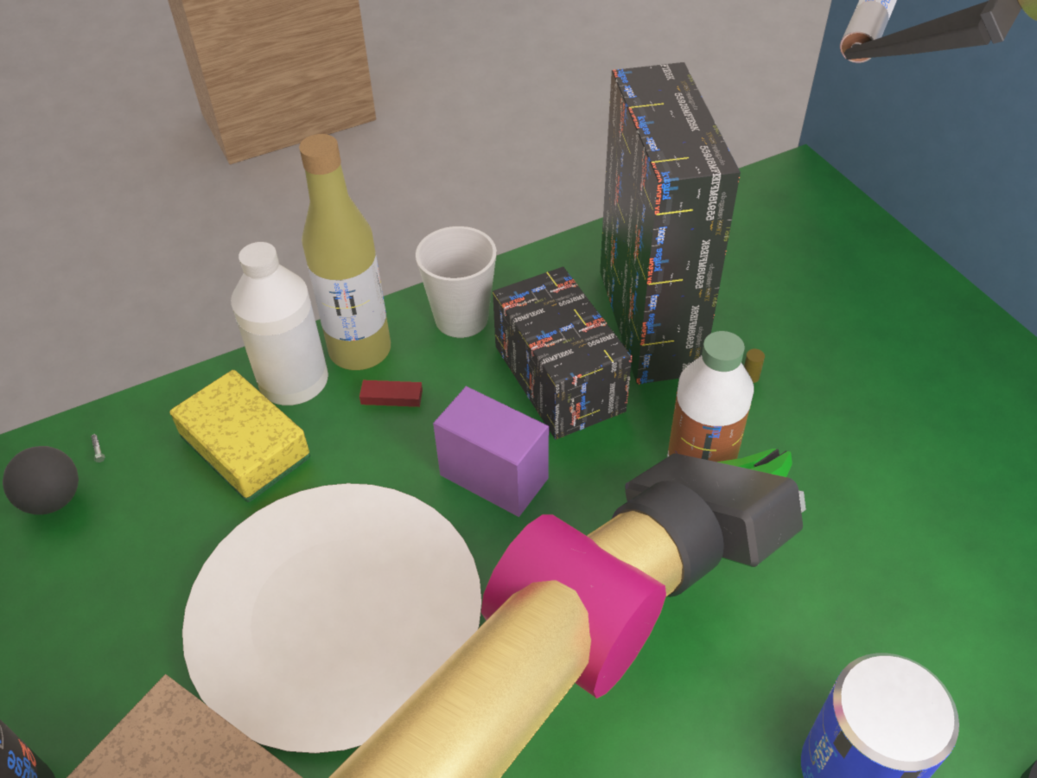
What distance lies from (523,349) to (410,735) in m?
0.452

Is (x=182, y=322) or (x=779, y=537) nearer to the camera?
(x=779, y=537)

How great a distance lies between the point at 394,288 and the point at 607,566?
1.396m

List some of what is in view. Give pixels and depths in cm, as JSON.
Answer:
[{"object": "sponge", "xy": [241, 435], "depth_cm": 84.5}, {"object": "block", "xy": [493, 450], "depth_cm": 78.3}]

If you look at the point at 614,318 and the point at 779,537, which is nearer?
the point at 779,537

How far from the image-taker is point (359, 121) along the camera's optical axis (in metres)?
2.279

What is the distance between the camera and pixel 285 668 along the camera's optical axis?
74.3 cm

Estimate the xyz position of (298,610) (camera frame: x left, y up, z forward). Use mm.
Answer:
(170, -171, 773)

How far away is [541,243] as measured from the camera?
1052mm

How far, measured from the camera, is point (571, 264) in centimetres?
102.9

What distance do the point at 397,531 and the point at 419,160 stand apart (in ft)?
5.006

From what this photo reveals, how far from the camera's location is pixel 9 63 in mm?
2491

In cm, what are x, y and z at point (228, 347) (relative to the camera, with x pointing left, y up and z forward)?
(53.4, 7.7, 184.5)

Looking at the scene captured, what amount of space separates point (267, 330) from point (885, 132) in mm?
657

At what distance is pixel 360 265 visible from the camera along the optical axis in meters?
0.852

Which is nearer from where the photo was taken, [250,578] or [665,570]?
[665,570]

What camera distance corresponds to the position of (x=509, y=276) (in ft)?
3.347

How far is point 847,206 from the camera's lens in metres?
1.082
